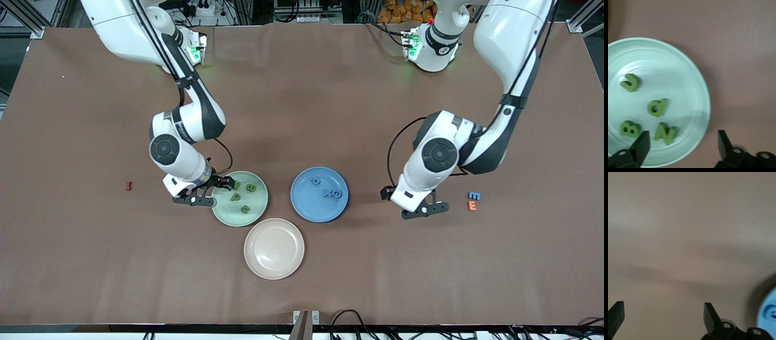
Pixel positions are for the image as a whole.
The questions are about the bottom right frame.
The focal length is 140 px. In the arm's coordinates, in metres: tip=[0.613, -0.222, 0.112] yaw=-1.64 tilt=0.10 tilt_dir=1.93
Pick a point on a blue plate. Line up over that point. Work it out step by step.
Blue plate: pixel (773, 300)
Spot straight below the gripper: (673, 280)
Offset right in the picture ≈ 0.196 m
Offset up in the picture ≈ -0.038 m
Picture right, in the arm's axes = (cos(yaw), sin(yaw)) = (cos(-1.64), sin(-1.64)) = (-0.069, -0.998)
Picture up, in the arm's axes = (-sin(yaw), cos(yaw)) = (0.998, -0.069)
Move = offset right * picture right + offset up * picture up = 0.196 * (-0.069, -0.998) + (-0.038) * (0.998, -0.069) = (-0.051, -0.193) m
New position = tip + move = (0.613, -0.222) + (-0.051, -0.193) = (0.562, -0.415) m
Distance to move = sqrt((-0.051)^2 + (-0.193)^2) = 0.200 m
Lined up before the move (within 0.02 m)? 0.200 >= 0.02, so no
